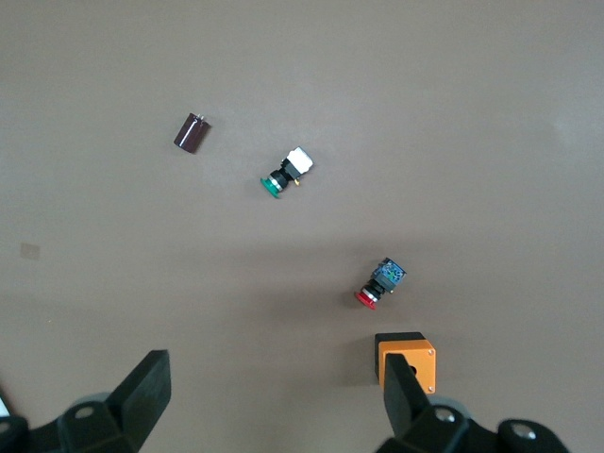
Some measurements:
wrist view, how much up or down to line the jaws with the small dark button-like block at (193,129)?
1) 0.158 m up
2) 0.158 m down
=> 1
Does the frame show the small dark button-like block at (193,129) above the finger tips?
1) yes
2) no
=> 1
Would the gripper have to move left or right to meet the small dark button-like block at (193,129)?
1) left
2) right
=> 1
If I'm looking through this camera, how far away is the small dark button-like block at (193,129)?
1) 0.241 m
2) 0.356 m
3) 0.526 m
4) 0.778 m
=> 3
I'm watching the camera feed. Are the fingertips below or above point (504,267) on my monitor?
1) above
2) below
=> 2
